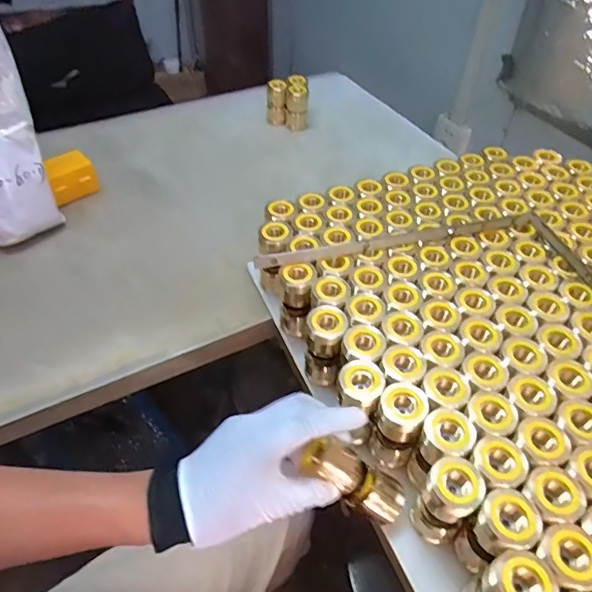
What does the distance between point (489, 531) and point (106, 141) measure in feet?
2.993

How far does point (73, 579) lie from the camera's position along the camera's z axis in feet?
1.758

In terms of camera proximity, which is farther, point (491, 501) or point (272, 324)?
point (272, 324)

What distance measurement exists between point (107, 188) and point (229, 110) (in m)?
0.311

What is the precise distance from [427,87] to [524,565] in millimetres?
1952

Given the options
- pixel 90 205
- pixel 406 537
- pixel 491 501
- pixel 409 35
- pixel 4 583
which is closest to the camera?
pixel 491 501

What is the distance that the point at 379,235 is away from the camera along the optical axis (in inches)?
21.75

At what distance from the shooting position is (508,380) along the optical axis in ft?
1.370

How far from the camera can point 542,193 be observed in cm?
61.0

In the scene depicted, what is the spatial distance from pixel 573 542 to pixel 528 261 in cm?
29.7

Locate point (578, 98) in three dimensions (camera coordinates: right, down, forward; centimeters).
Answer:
(46.4, -32.4, 77.1)

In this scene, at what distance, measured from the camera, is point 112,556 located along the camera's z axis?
542 millimetres

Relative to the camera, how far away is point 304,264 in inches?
20.13

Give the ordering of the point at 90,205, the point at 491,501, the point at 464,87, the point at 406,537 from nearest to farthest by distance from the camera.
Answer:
the point at 491,501, the point at 406,537, the point at 90,205, the point at 464,87

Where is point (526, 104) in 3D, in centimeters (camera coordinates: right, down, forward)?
(41.0, -34.0, 83.6)

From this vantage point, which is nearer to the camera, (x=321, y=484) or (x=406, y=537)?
(x=321, y=484)

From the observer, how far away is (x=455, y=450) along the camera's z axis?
379 millimetres

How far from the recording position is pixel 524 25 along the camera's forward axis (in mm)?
824

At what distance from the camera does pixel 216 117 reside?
90.9 centimetres

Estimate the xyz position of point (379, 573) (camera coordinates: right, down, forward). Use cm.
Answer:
(17.9, 59.0, 100.2)

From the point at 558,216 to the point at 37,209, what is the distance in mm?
676

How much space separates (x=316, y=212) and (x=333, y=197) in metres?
0.038

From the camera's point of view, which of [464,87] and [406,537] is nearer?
[406,537]
